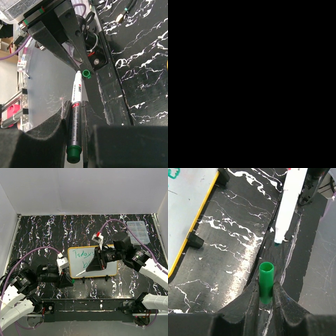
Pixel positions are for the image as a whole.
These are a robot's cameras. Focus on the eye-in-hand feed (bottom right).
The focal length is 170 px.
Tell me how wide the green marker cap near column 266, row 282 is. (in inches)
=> It measures about 0.5 inches.
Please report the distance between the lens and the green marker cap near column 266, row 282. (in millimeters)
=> Depth: 128 millimeters.
